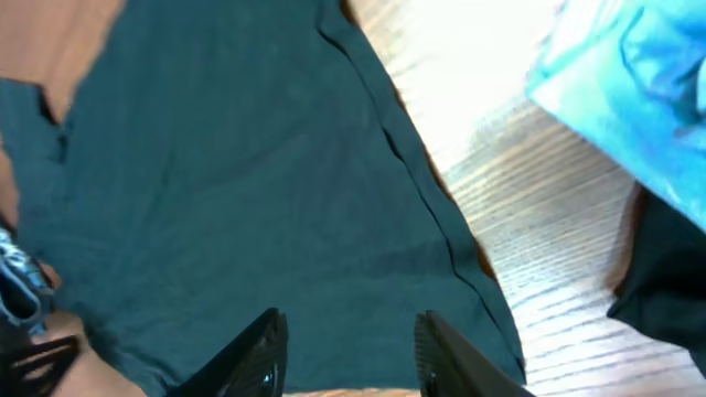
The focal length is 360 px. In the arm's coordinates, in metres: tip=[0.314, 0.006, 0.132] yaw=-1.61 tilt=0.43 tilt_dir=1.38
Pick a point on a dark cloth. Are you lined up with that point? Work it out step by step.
Dark cloth: pixel (660, 304)
Where the gripper would land: (448, 179)
Offset right in the image ≈ 0.109 m
Offset up in the image ≈ -0.042 m
Image right, in the arm's axes = (cos(yaw), sin(yaw)) = (cos(-1.61), sin(-1.61)) = (-0.039, -0.999)
Image up, in the arm's axes = (-sin(yaw), cos(yaw)) = (0.999, -0.039)
Move = offset right · image right + offset up · image up = 0.109 · (-0.039, -0.999) + (-0.042) · (0.999, -0.039) = (-0.046, -0.107) m
Goal = tip + move = (0.314, 0.006) + (-0.046, -0.107) = (0.268, -0.101) m
Distance to move = √((-0.046)² + (-0.107)²) = 0.116 m
Lined up (within 0.02 m)? 0.116 ≥ 0.02, so no
